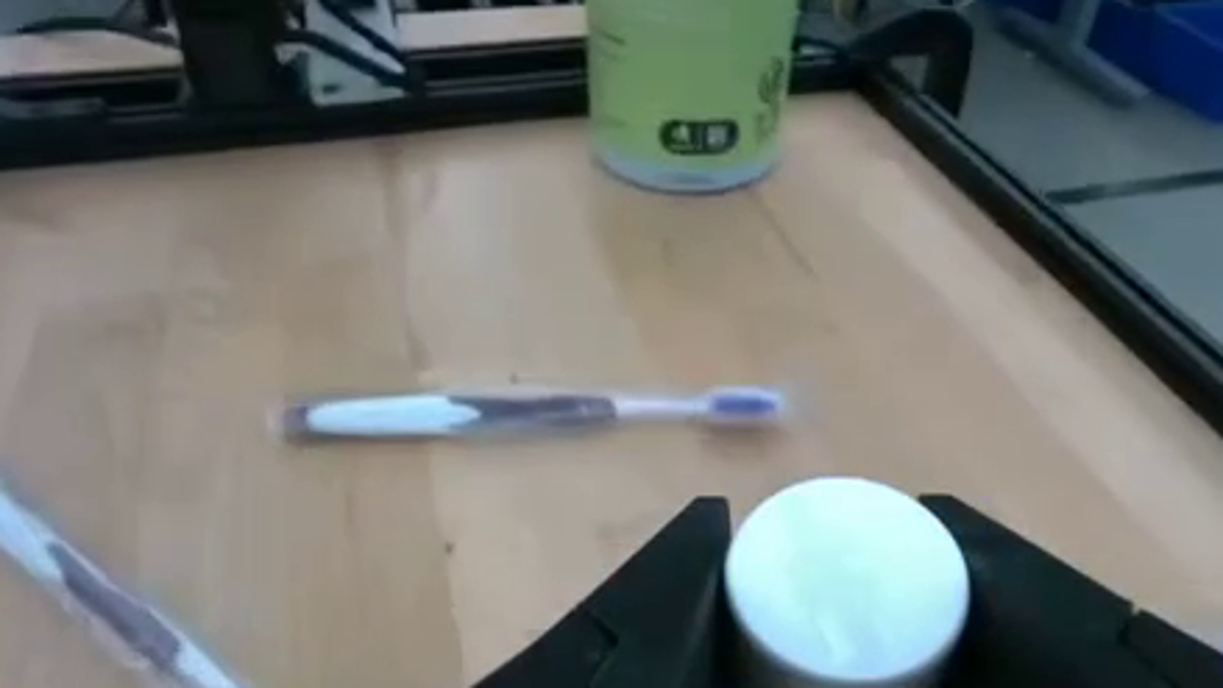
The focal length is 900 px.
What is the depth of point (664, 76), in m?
0.430
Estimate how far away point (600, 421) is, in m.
0.343
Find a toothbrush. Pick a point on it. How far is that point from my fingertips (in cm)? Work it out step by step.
Where the fingertips would meet: pixel (821, 530), depth ≈ 10.9 cm
Toothbrush: pixel (391, 416), depth ≈ 32.6 cm
Forward = object depth - fingertip depth = 32.6 - 10.9 = 21.7 cm
Right of the fingertips ≈ -13.5 cm
Down from the fingertips ≈ -0.4 cm
Total distance = sqrt(forward^2 + right^2 + down^2) = sqrt(21.7^2 + (-13.5)^2 + (-0.4)^2) = 25.6 cm
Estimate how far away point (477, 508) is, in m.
0.308
